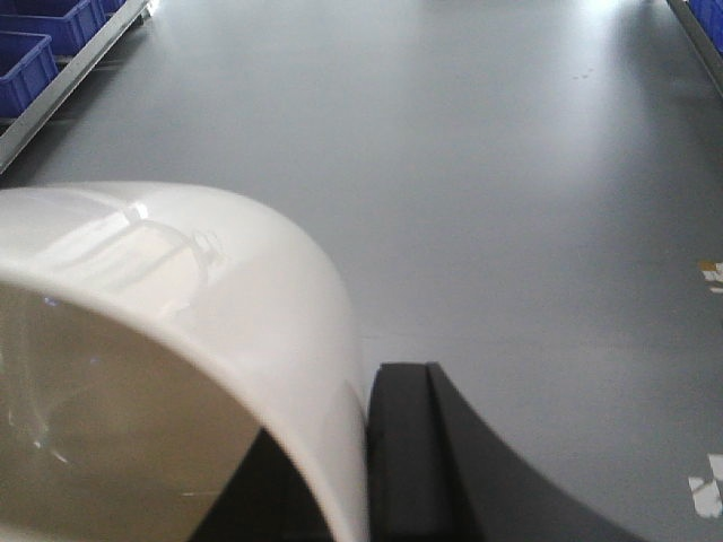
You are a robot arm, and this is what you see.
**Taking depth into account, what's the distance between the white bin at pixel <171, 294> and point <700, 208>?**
168.8 centimetres

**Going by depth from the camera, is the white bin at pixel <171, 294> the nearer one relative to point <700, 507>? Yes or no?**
Yes

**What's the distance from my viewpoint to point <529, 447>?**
112.8 centimetres

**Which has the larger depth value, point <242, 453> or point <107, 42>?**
Point <107, 42>

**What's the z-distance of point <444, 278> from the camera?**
146.6 centimetres

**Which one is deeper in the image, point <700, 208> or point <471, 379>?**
Point <700, 208>

